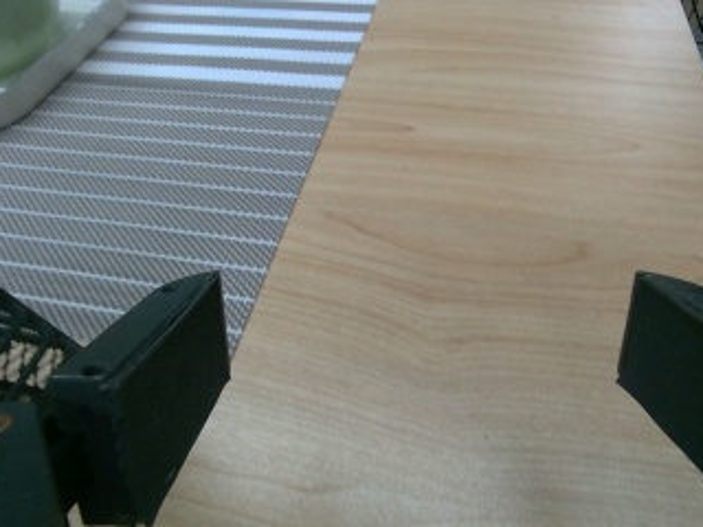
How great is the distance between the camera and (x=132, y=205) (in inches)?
8.01

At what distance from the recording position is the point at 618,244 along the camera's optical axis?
16.8cm

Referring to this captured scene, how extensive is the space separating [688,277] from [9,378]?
8.68 inches

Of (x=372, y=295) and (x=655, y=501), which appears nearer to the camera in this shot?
(x=655, y=501)

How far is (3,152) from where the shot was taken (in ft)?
0.76

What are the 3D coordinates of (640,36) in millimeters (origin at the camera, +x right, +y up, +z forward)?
(157, 124, 248)

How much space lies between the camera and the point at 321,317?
16.3cm

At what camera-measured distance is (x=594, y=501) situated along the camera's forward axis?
0.397 ft

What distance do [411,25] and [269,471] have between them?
245 millimetres

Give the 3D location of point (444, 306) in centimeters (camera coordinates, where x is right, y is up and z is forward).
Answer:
(3.2, -1.5, 16.1)

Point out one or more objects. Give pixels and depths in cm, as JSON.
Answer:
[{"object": "light wood-grain table", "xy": [532, 220], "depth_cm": 17.9}]

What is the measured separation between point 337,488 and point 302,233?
9.3 cm

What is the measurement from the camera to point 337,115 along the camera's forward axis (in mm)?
228

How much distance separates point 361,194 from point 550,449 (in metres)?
0.12

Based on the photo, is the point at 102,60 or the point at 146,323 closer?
the point at 146,323

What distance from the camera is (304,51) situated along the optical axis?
26.3 centimetres

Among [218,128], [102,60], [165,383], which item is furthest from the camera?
[102,60]

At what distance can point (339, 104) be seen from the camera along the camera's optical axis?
233 millimetres
